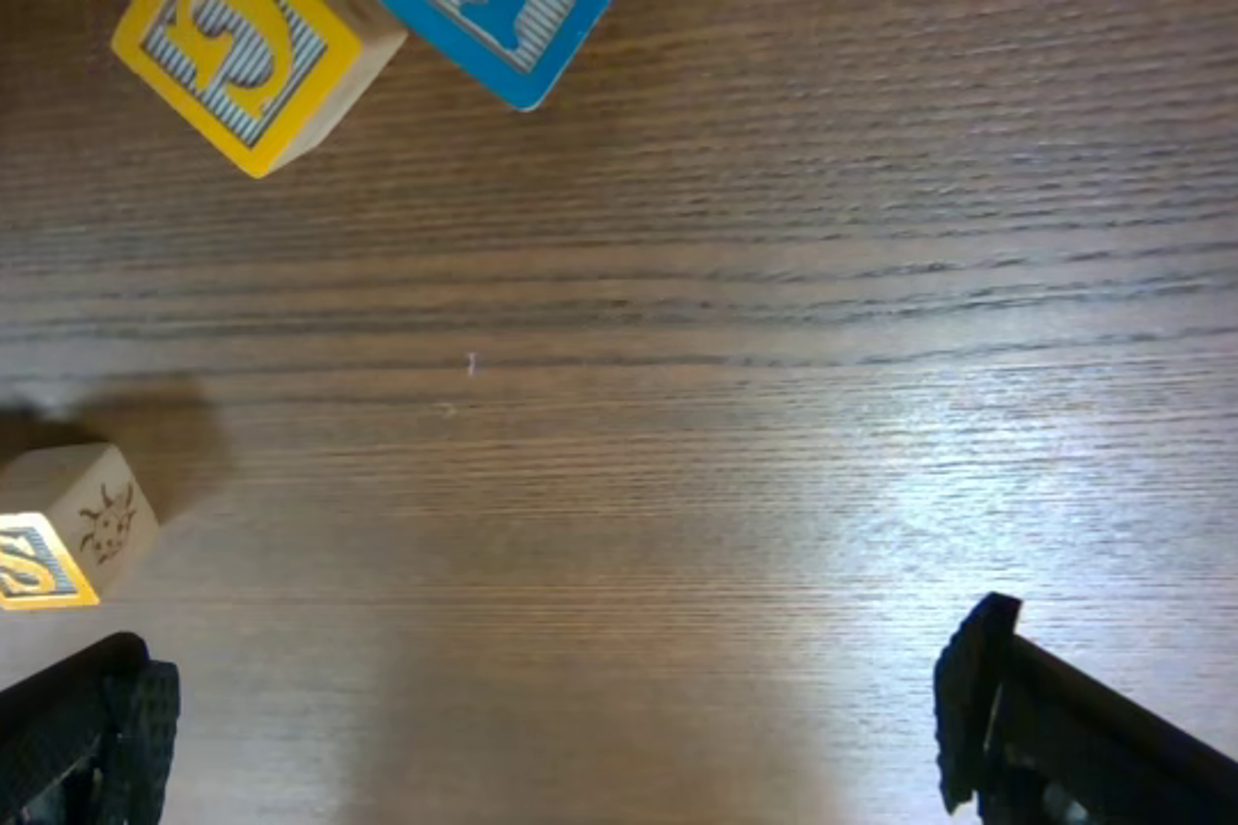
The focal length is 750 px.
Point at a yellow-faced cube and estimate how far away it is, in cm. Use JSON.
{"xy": [58, 525], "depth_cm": 17.8}
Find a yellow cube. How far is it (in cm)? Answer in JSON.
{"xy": [262, 67], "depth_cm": 11.8}
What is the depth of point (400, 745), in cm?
25.5
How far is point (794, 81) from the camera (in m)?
0.139
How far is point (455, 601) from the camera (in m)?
0.217
